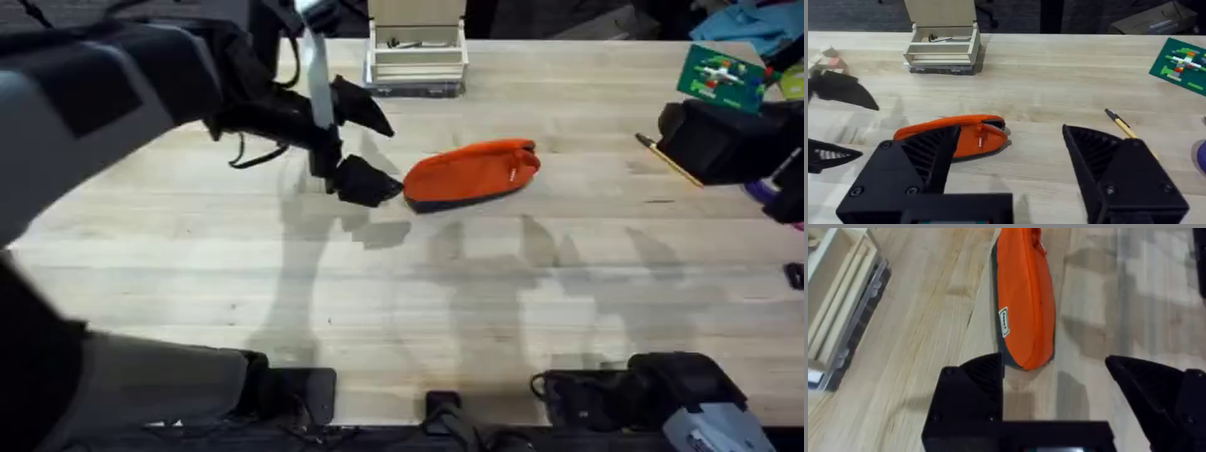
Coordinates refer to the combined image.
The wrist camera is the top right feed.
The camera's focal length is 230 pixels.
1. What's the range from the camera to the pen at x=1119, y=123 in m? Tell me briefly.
Around 0.512 metres.
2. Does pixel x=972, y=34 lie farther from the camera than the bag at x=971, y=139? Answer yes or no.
yes
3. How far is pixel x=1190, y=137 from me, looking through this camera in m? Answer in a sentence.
It's 0.490 metres away.
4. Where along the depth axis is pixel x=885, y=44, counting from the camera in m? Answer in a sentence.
That's 0.744 metres.
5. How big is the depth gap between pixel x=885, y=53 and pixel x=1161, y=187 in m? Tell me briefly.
Approximately 0.614 metres.
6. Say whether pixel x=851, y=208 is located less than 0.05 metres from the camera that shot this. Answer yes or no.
no
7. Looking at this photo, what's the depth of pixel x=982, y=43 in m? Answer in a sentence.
Its depth is about 0.709 metres.
